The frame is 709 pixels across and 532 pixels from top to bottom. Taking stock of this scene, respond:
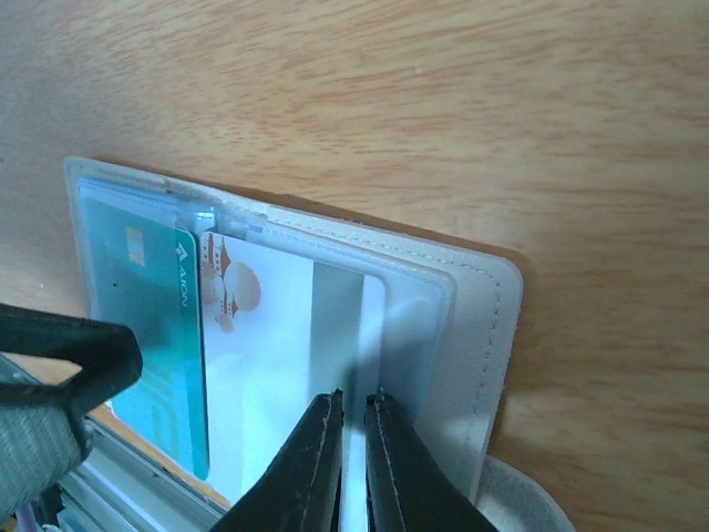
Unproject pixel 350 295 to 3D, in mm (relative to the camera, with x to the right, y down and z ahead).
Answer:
(0, 7, 91)

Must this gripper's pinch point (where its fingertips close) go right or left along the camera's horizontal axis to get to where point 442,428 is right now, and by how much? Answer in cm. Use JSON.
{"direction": "right", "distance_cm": 1.8}

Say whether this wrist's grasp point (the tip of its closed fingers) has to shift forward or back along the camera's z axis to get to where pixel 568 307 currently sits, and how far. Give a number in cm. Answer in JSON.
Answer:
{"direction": "back", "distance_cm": 2.4}

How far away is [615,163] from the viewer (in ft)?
0.204

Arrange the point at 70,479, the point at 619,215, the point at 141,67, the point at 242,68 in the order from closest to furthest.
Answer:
the point at 619,215 < the point at 242,68 < the point at 141,67 < the point at 70,479

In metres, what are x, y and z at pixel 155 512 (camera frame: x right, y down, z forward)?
(-0.092, 0.118, 0.203)

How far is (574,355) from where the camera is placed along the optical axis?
7.2 centimetres

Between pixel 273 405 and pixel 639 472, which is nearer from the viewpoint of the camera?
pixel 639 472

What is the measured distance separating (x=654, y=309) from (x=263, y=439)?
0.094 m

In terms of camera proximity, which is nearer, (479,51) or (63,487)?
(479,51)

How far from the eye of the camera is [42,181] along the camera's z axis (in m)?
0.181

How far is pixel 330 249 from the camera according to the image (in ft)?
0.306

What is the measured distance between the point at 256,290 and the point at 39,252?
15.9 cm

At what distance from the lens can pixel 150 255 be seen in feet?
0.415

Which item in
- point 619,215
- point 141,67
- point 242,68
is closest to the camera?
point 619,215

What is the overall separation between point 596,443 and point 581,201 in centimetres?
4.1

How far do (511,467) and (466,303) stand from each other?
34 mm

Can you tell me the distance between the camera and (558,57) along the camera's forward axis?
2.49 inches

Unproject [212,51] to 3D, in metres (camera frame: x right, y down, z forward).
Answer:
(-0.034, -0.051, 0.104)

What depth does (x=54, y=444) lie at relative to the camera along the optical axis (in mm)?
82

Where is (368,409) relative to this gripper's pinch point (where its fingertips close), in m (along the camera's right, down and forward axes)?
(0.003, -0.004, -0.006)

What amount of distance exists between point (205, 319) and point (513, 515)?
86 mm

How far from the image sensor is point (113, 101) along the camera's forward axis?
0.135 m

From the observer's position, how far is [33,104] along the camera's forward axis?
0.552ft

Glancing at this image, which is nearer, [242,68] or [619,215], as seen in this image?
[619,215]

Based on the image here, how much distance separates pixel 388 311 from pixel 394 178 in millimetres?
26

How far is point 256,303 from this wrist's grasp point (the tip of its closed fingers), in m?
0.035
